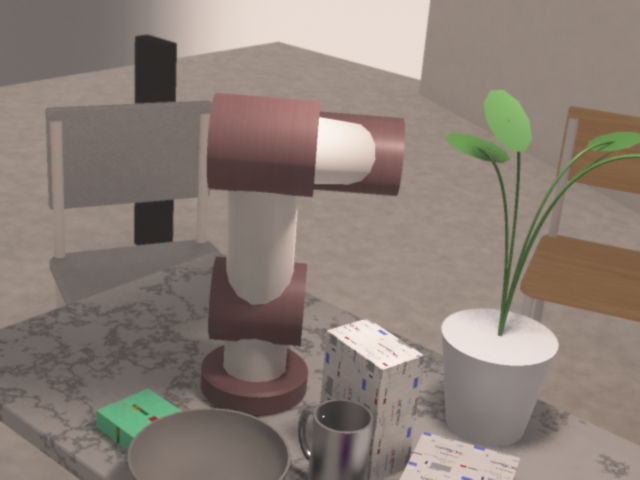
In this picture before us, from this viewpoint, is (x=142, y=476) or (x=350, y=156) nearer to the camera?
(x=142, y=476)

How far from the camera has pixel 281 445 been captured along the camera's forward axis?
3.782 ft

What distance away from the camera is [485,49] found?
214.34 inches

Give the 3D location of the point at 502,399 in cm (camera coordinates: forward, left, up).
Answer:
(121.7, -22.5, -19.6)

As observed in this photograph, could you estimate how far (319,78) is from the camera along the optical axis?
6.308 m

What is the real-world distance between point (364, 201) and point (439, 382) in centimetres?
298.6

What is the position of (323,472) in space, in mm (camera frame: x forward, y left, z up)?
(1098, -4, -258)

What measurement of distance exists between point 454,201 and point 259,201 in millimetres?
3388

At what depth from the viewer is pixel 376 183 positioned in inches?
53.09

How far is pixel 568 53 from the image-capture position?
481.3 cm

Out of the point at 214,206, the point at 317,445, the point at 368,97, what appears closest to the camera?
the point at 317,445

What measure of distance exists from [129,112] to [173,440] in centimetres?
143.3

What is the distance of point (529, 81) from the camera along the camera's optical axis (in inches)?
201.38

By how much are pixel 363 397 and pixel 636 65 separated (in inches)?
144.02

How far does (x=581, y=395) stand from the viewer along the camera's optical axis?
299.3 cm

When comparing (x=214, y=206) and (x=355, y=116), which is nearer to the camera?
(x=355, y=116)

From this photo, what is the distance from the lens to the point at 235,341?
1.279m
